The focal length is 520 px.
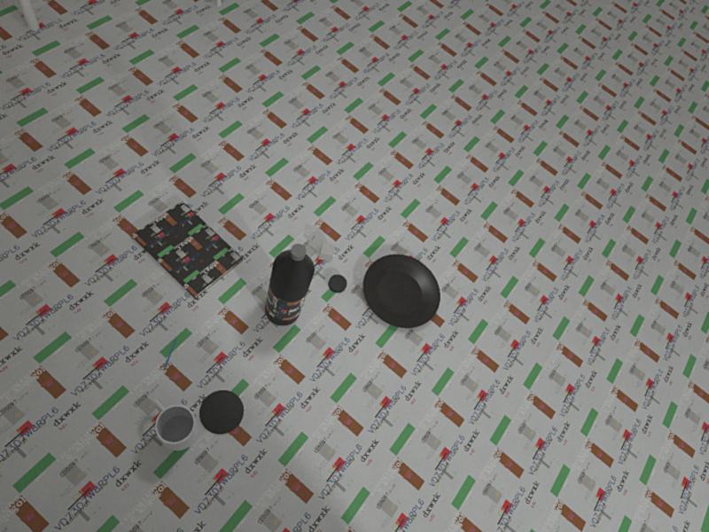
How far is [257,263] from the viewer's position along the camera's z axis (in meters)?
1.32

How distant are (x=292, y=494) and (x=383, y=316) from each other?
464 mm

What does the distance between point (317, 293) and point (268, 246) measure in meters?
0.18

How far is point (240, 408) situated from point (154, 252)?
1.425 feet

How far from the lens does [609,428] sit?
4.365 ft

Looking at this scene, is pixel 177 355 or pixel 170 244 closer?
pixel 177 355

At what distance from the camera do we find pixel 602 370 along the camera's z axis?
1404 millimetres

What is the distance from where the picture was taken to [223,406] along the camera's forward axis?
44.88 inches

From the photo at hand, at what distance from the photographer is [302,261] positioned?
3.361 feet

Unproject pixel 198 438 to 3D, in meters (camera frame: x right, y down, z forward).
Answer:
(-0.335, 0.369, 1.103)

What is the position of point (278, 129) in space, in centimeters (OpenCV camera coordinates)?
(-22.4, -40.3, 152.6)

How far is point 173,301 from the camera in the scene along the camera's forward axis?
122.5 centimetres

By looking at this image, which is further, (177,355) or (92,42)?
(92,42)

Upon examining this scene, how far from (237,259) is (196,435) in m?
0.43

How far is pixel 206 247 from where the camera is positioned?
1.29m

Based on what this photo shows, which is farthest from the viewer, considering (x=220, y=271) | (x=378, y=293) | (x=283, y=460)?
(x=378, y=293)

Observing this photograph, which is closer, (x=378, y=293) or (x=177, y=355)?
(x=177, y=355)

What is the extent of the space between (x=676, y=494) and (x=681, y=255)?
75.3 centimetres

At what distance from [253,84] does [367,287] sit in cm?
74.4

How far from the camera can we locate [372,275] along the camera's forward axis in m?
1.36

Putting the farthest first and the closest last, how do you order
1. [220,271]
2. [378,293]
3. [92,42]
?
1. [92,42]
2. [378,293]
3. [220,271]

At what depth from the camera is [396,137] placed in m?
1.62

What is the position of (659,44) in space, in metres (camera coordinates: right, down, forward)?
(1.296, -0.939, 2.187)
